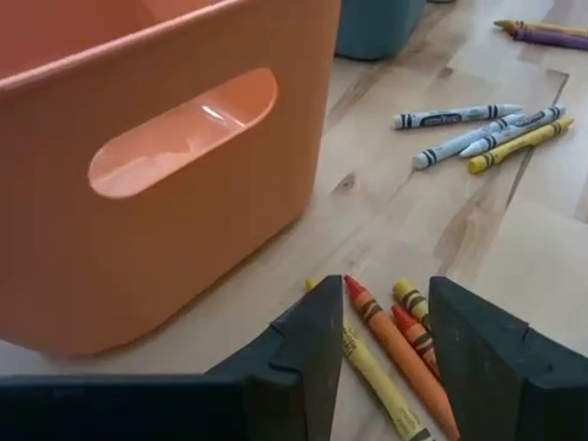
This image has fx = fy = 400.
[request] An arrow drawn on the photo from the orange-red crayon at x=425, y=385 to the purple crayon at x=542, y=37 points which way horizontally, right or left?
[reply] Right.
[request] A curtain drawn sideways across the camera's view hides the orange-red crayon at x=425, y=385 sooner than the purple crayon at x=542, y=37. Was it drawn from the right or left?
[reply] Left.
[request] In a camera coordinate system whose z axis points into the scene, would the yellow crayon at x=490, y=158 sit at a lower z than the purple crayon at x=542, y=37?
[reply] Yes.
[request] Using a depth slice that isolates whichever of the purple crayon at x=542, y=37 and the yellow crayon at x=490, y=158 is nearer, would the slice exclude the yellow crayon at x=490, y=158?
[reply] No.
